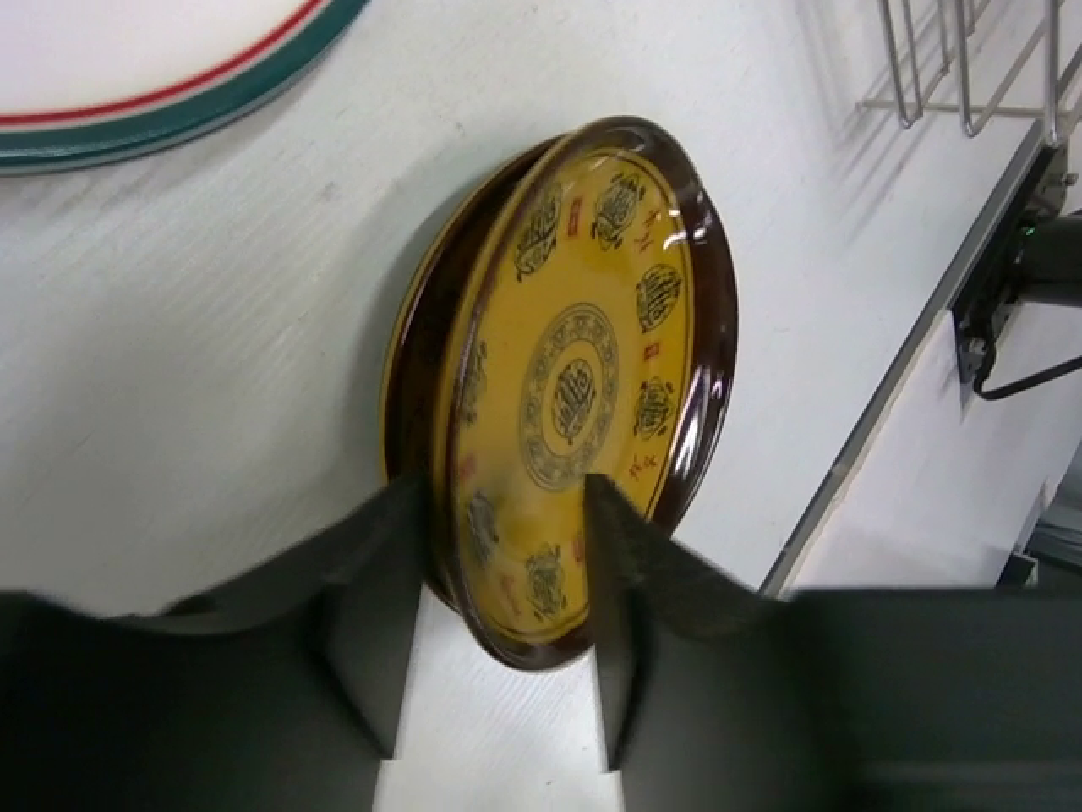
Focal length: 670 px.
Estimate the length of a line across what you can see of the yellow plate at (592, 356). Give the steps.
True span: about 14.8 cm
Opposite edges: (493, 653), (666, 133)
Span in pixels = sqrt((666 - 493)^2 + (653 - 133)^2) = 548 px
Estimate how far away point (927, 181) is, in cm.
37.1
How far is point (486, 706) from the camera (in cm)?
23.9
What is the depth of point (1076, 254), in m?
0.45
